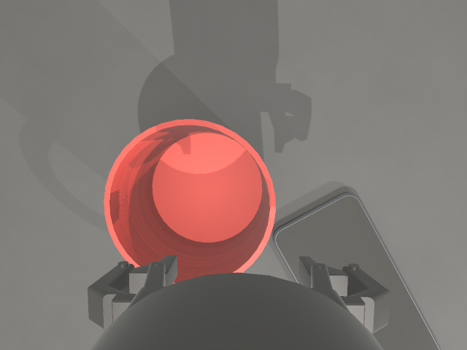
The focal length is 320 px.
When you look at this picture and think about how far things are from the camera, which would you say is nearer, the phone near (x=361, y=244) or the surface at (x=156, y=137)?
the surface at (x=156, y=137)
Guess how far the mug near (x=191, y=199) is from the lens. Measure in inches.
around 9.7 in
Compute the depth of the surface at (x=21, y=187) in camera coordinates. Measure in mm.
around 256 mm
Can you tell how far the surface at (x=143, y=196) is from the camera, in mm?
around 225 mm
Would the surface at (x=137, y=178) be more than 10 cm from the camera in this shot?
yes
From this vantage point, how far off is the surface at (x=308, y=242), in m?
around 0.242 m
